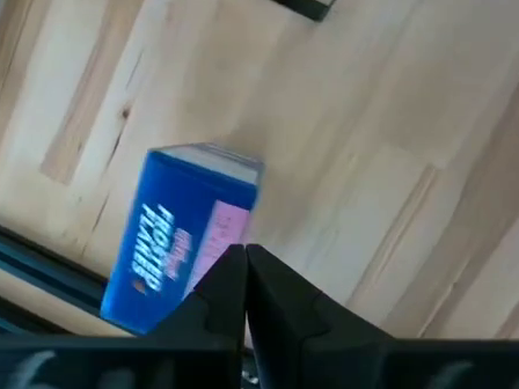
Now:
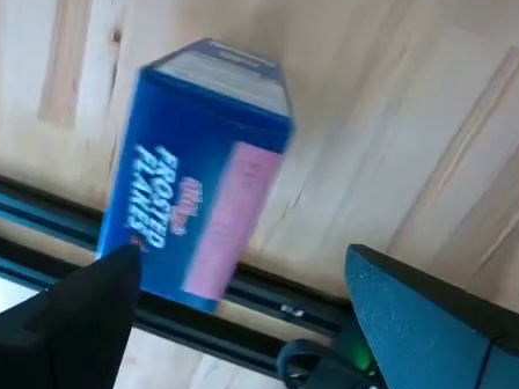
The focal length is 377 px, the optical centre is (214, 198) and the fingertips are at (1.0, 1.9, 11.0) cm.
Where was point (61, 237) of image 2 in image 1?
[33, 283]
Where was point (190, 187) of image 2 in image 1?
[181, 237]
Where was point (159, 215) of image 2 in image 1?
[156, 261]
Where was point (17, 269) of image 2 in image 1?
out of view
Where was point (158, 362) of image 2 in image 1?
out of view
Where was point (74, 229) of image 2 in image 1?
[48, 276]
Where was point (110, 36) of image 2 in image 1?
[120, 112]
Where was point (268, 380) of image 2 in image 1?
out of view
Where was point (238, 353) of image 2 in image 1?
out of view
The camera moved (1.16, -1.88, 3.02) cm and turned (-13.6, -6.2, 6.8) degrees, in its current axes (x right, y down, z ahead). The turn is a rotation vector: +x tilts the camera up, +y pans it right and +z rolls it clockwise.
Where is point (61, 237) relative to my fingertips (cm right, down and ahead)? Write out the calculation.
In image 1: (33, 283)
Lens distortion: small
With the camera's turn undone = (33, 283) rotated by (13.6, 6.2, -6.8) degrees = (91, 208)
Disparity in x = 91 - 61 = 30 px
Pixels from centre = 91 - 214 = -123 px
Depth = (focal length × move right - pixels from centre × move ahead) / disparity = (377 × 1.16 - (-123) × 3.02) / 30 = (437.32 - (-371.46)) / 30 = 808.78 / 30 = 27.0 cm
Right of the camera = (x - centre x) × depth / focal length = (61 - 214) × 27.0 / 377 = -11.0 cm
Down from the camera = (y - centre y) × depth / focal length = (237 - 198) × 27.0 / 377 = 2.8 cm
From the fingertips = (right, down, depth) - fingertips = (-11.0, 2.8, 27.0) - (1.0, 1.9, 11.0) = (-12.0, 0.9, 16.0) cm
Is that point where the fingertips would close? no
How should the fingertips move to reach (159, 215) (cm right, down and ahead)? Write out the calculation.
In image 1: (156, 261)
Lens distortion: small
With the camera's turn undone = (156, 261) rotated by (13.6, 6.2, -6.8) degrees = (200, 175)
Disparity in x = 200 - 159 = 41 px
Pixels from centre = 200 - 214 = -14 px
Depth = (focal length × move right - pixels from centre × move ahead) / disparity = (377 × 1.16 - (-14) × 3.02) / 41 = (437.32 - (-42.28)) / 41 = 479.6 / 41 = 11.7 cm
Right of the camera = (x - centre x) × depth / focal length = (159 - 214) × 11.7 / 377 = -1.7 cm
Down from the camera = (y - centre y) × depth / focal length = (215 - 198) × 11.7 / 377 = 0.5 cm
From the fingertips = (right, down, depth) - fingertips = (-1.7, 0.5, 11.7) - (1.0, 1.9, 11.0) = (-2.7, -1.4, 0.7) cm
Is that point where the fingertips would close? maybe
